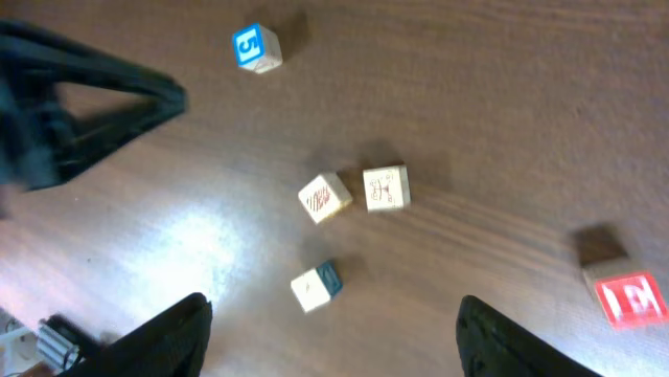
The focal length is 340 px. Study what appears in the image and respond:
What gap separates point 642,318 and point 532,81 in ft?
0.554

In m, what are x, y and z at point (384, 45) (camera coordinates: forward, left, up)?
(0.286, -0.044, 0.120)

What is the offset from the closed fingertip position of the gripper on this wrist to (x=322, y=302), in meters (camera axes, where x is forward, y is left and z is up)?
(0.198, 0.008, -0.064)

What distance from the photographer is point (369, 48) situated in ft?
0.954

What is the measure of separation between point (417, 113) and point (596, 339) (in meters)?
0.212

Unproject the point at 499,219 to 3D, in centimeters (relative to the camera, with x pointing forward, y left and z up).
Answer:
(26.2, -13.0, -2.5)

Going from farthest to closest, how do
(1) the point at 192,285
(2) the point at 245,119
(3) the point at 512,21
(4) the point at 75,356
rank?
(4) the point at 75,356
(1) the point at 192,285
(2) the point at 245,119
(3) the point at 512,21

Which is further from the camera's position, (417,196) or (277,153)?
(277,153)

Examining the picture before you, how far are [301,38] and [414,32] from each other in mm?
104

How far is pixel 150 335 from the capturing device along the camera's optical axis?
6.8cm

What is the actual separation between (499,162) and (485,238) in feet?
0.196

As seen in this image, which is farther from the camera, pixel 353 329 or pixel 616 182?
pixel 353 329

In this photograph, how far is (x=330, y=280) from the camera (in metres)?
0.307

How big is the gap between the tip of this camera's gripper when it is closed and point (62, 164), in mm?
163

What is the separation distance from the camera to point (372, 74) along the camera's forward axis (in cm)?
29.2

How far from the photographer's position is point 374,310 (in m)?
0.311

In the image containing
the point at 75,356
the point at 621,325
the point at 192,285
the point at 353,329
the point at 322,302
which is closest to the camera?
the point at 621,325

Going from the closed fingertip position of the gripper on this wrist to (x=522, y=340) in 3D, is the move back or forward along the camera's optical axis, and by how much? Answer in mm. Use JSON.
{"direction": "back", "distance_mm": 28}

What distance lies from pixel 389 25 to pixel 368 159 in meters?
0.113

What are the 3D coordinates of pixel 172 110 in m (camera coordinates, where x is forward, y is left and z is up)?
(0.204, 0.096, 0.046)

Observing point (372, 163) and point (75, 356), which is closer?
point (372, 163)

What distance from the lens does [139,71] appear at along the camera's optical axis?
0.620 feet

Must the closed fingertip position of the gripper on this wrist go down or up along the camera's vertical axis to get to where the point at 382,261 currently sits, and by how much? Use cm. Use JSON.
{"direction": "down", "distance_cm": 3.1}

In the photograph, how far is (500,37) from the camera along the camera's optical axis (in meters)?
0.251

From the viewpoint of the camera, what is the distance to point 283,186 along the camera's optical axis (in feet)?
1.108

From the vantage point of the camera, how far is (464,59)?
26.2cm

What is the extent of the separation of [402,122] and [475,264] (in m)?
0.130
